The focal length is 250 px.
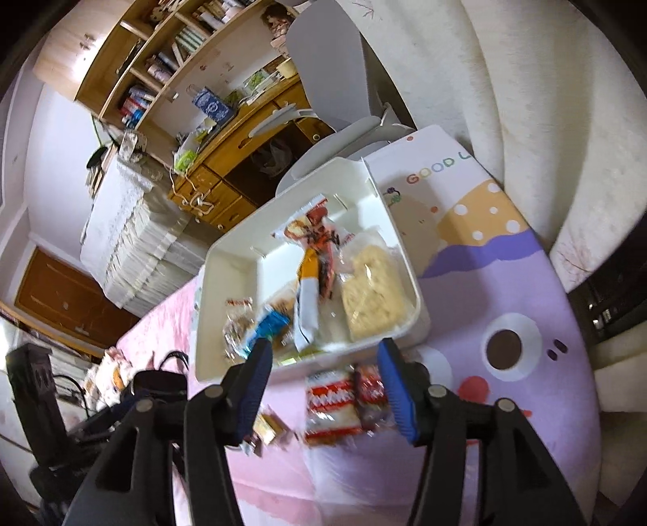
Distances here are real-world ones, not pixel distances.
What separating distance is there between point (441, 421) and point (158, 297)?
2262mm

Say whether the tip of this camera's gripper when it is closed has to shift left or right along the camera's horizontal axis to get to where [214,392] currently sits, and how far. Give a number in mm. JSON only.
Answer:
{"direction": "left", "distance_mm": 39}

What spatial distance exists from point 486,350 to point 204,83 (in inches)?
71.09

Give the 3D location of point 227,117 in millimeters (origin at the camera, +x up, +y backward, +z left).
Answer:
(934, -1134, 562)

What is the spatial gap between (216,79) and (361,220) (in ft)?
5.040

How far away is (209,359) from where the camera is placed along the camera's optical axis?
0.329m

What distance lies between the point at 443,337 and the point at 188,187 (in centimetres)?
139.8

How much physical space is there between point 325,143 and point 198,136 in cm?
123.5

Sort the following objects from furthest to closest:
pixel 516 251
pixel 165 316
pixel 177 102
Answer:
pixel 177 102 → pixel 165 316 → pixel 516 251

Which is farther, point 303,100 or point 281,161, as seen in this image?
point 281,161

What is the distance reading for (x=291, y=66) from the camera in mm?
775

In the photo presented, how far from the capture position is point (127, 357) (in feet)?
4.070

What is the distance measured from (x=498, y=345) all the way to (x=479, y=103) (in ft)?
0.863

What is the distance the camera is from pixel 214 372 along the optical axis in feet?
1.061

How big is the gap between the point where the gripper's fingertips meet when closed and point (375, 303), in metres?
0.106

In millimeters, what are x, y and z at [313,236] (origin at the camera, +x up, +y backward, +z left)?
(55, -320, 14)

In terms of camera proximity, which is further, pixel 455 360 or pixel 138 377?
pixel 138 377

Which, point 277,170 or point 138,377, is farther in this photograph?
point 277,170

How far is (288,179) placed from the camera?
93.0 cm

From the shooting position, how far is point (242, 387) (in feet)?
0.265

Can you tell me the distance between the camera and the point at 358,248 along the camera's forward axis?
0.240 metres

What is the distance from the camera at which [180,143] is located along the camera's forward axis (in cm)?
130.2

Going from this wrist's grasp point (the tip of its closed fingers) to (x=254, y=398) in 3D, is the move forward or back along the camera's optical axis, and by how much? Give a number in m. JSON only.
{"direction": "back", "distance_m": 0.043}

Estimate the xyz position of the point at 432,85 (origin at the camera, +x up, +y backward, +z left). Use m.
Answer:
(0.328, -0.295, -0.183)

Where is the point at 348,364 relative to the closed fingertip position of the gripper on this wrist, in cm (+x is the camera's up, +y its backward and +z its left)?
(-5.6, -12.8, -2.5)

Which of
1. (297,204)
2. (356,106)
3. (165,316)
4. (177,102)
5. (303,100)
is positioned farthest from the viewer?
(177,102)

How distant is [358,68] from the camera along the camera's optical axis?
42.7cm
